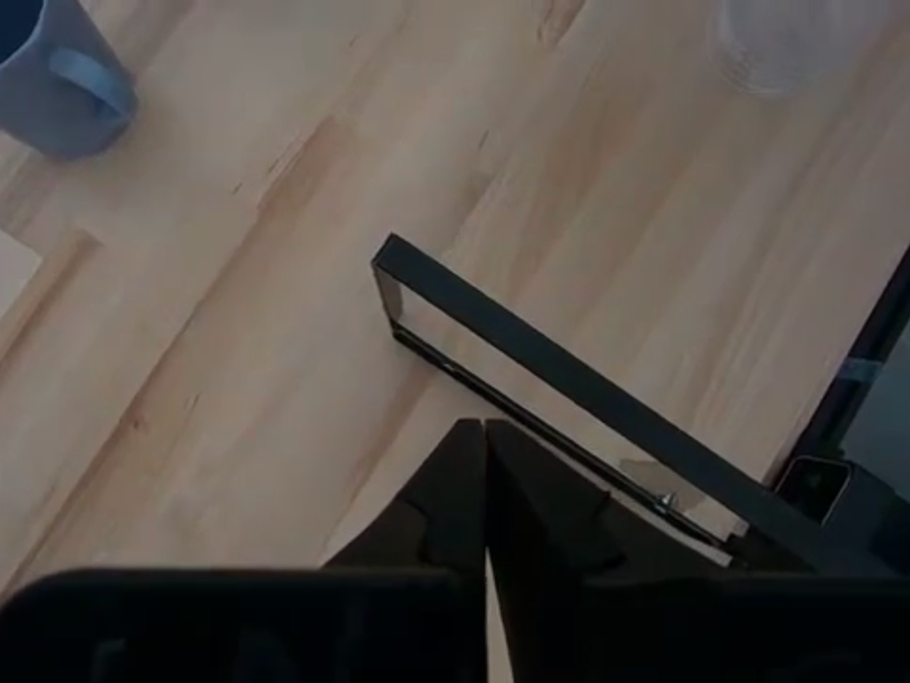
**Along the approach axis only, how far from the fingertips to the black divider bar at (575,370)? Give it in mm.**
63mm.

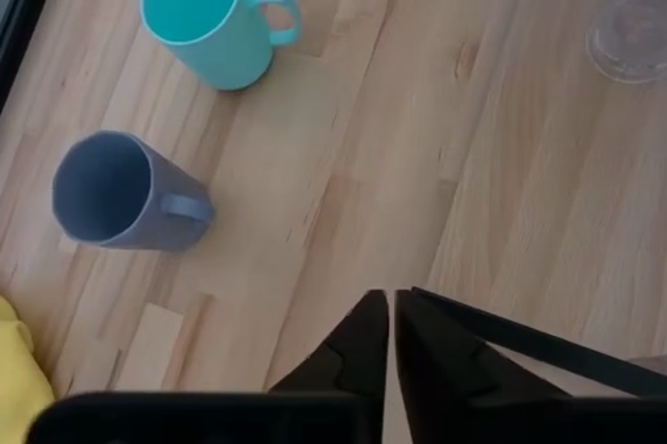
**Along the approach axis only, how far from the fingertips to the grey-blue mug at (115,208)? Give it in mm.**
259mm.

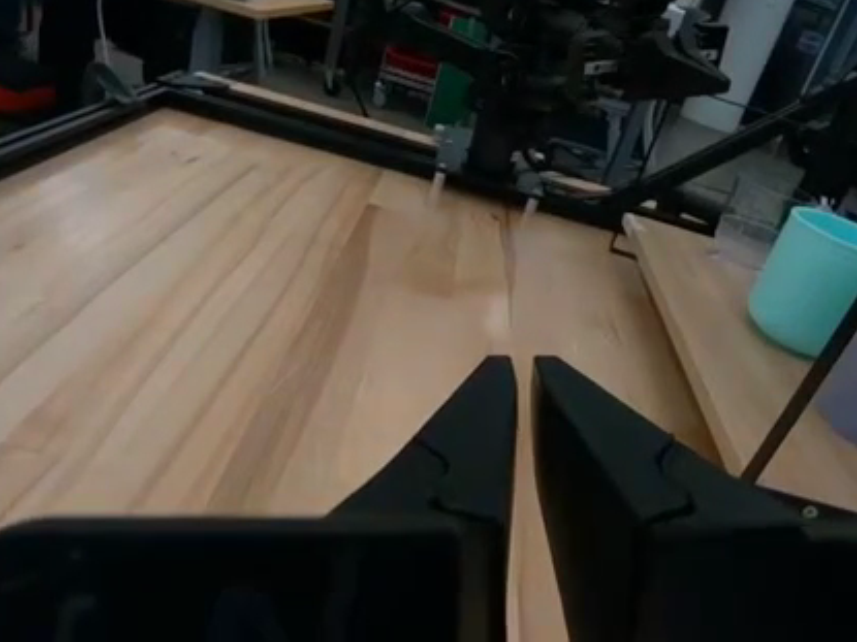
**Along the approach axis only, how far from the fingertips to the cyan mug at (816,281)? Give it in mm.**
347mm.

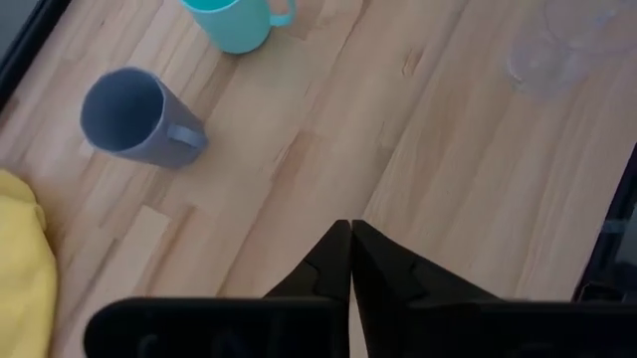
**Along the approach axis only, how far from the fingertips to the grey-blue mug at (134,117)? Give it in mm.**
269mm.

